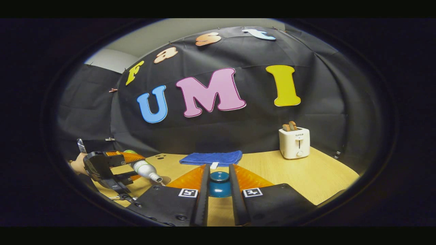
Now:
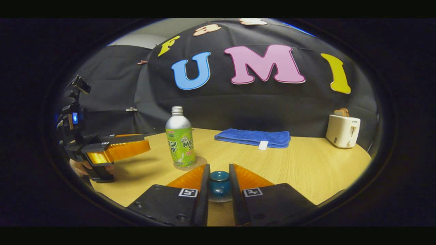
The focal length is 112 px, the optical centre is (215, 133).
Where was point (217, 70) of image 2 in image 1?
[172, 103]
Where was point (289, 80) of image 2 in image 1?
[231, 107]
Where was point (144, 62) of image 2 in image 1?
[115, 90]
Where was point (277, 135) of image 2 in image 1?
[230, 155]
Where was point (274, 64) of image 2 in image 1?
[216, 93]
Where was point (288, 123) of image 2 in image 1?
[242, 143]
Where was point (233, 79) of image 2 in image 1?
[185, 113]
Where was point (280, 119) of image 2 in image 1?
[231, 141]
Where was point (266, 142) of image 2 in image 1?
[217, 163]
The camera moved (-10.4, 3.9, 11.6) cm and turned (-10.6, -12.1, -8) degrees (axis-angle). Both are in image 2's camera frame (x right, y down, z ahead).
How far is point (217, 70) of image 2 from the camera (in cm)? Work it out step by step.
Match in image 1: (172, 103)
Lens distortion: too large to triangulate
Depth by eye ≈ 54.0 cm
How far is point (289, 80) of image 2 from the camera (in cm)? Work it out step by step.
Match in image 1: (231, 107)
Lens distortion: too large to triangulate
Depth by eye ≈ 37.0 cm
